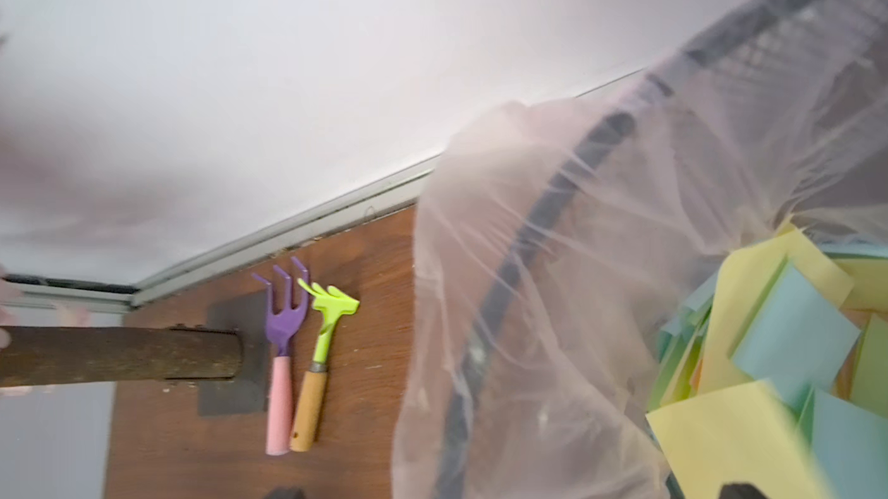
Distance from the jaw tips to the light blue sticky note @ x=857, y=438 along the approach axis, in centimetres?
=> Approx. 8.1 cm.
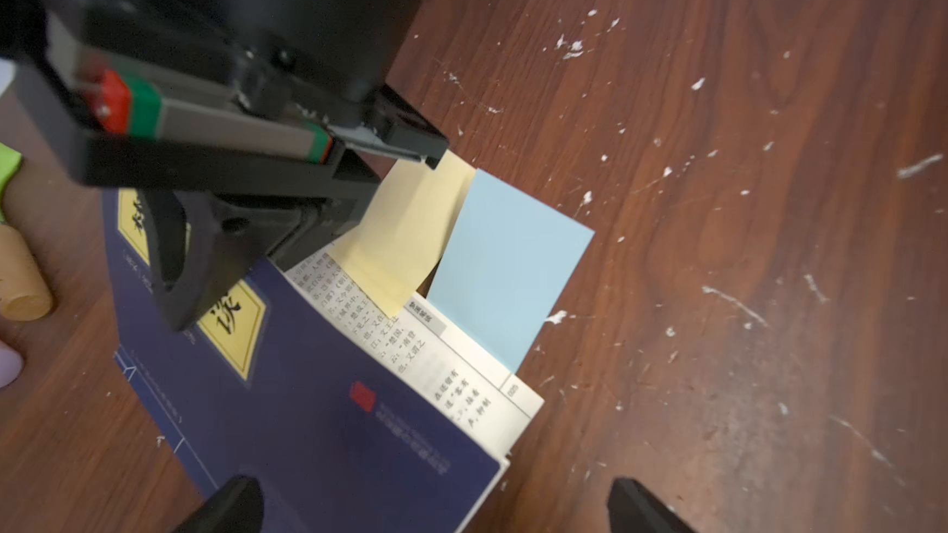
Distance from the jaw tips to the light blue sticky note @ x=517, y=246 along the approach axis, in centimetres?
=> Approx. 8.0 cm.
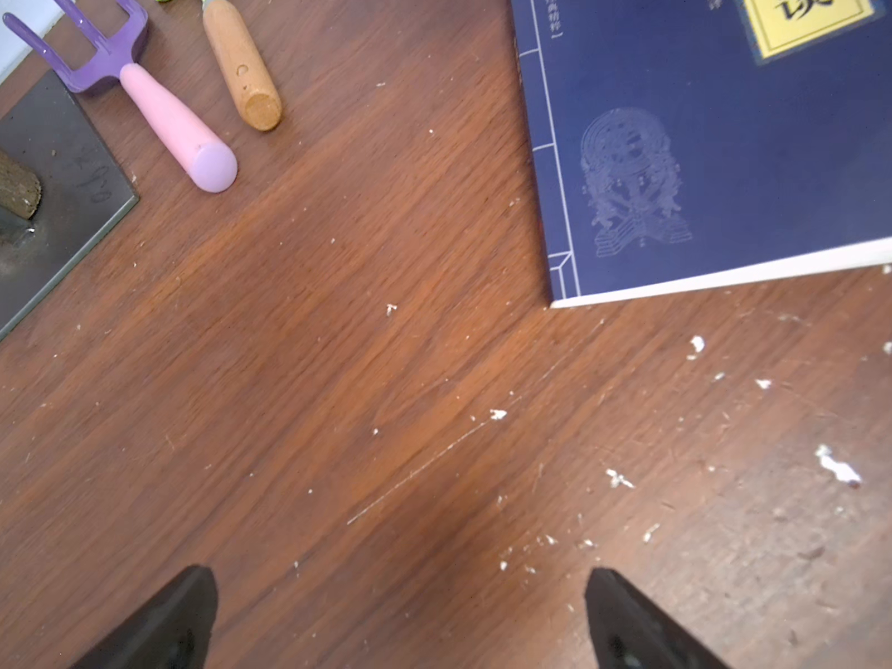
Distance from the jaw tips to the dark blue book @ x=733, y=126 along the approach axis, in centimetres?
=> Approx. 11.1 cm.
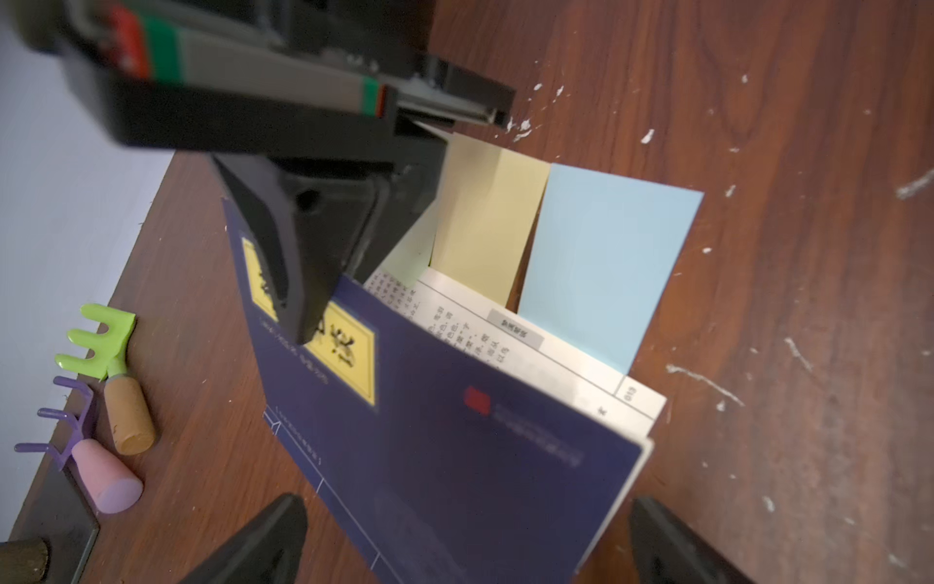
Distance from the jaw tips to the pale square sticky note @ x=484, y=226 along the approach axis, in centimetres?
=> Approx. 10.8 cm.
